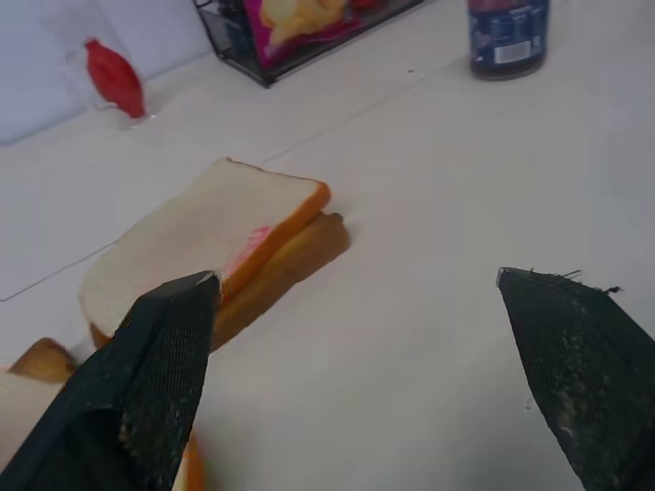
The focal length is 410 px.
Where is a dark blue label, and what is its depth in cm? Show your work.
Position in the image: (508, 36)
Edge pixels: (470, 35), (546, 31)
Apparent size = √((546 - 470)² + (35 - 31)²) = 76 px
True size ≈ 5.4 cm
Depth = focal length · true size / apparent size = 410 · 5.4 / 76 = 29.1 cm
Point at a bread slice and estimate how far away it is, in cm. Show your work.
Position in the image: (226, 225)
Edge pixels: (97, 327), (291, 177)
Apparent size = √((291 - 97)² + (327 - 177)²) = 245 px
True size ≈ 13.3 cm
Depth = focal length · true size / apparent size = 410 · 13.3 / 245 = 22.3 cm
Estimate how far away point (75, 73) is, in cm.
43.5
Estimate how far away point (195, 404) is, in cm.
8.3
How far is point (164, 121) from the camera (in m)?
0.46
